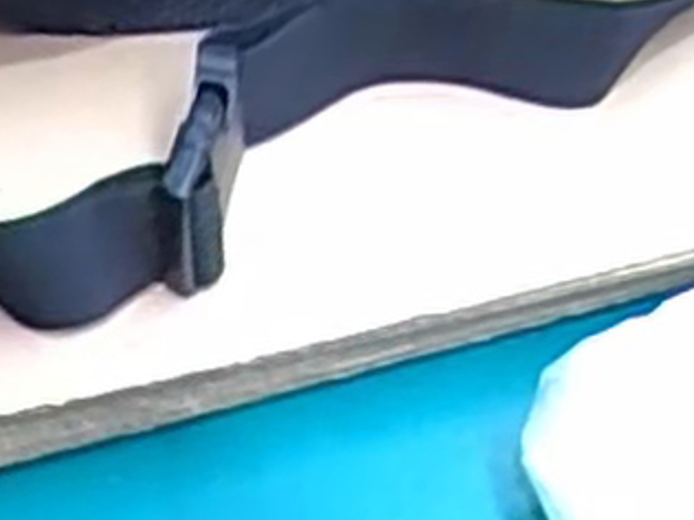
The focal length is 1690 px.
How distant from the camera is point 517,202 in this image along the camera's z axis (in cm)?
46.2

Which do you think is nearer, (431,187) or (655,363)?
(655,363)

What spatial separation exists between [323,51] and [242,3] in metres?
0.036

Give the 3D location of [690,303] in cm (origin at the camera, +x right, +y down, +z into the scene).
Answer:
(8.3, 1.1, 41.2)

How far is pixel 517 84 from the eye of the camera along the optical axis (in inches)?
18.19

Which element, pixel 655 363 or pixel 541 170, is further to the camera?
pixel 541 170

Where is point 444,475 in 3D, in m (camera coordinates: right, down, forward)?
(0.024, 0.053, 0.418)

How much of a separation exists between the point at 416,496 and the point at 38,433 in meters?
0.093

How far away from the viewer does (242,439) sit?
42.7 cm

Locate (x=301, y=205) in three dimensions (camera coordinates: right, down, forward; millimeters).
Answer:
(-12, -15, 460)

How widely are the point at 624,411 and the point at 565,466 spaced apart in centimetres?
1.9

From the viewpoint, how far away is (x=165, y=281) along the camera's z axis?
1.361 feet

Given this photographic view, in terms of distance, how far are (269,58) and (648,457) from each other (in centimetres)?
13.7

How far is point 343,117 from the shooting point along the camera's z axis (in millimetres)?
460

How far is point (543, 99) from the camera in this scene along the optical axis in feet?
1.523

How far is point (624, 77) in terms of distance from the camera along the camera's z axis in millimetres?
470

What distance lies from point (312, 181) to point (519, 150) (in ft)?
0.188

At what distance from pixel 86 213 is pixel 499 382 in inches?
4.69

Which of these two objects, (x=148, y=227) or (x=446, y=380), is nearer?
(x=148, y=227)

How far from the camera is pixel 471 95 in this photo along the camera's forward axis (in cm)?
46.6

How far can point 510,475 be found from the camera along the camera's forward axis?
0.415 m
